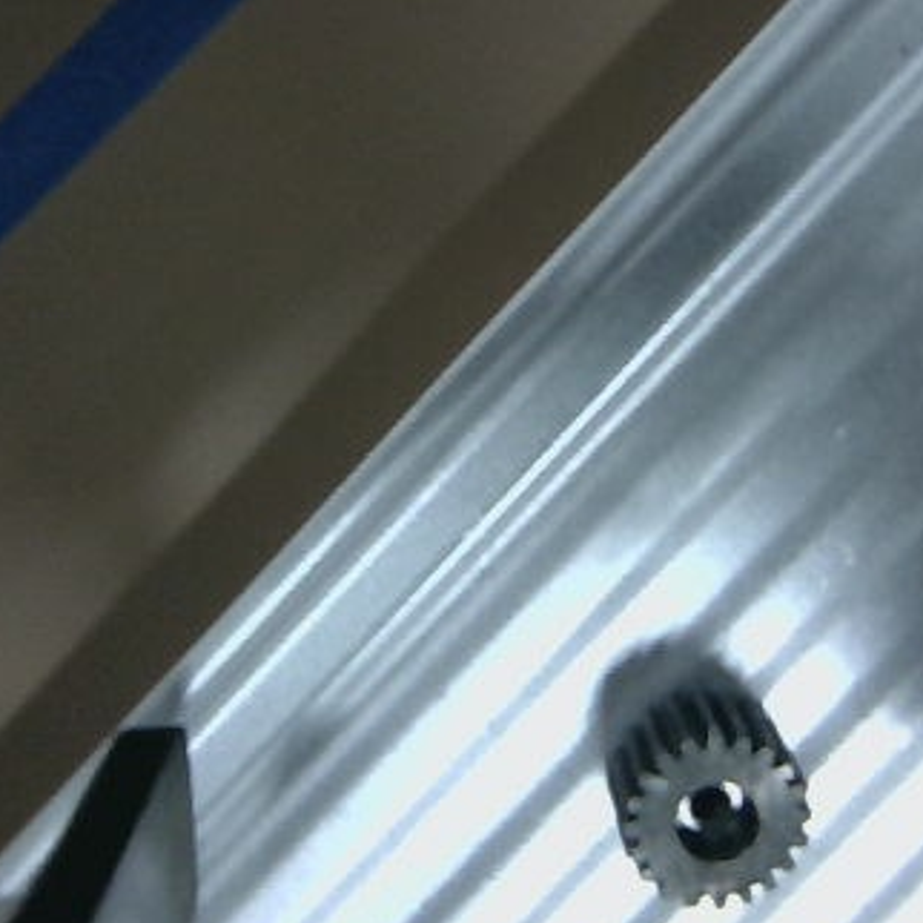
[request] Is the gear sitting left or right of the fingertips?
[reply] Right
